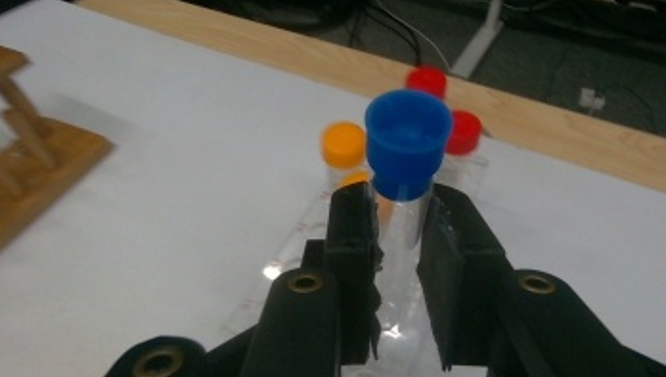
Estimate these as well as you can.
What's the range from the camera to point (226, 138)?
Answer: 368 mm
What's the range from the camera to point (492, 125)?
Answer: 395 mm
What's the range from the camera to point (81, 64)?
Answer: 450 mm
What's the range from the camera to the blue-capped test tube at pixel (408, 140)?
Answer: 67 mm
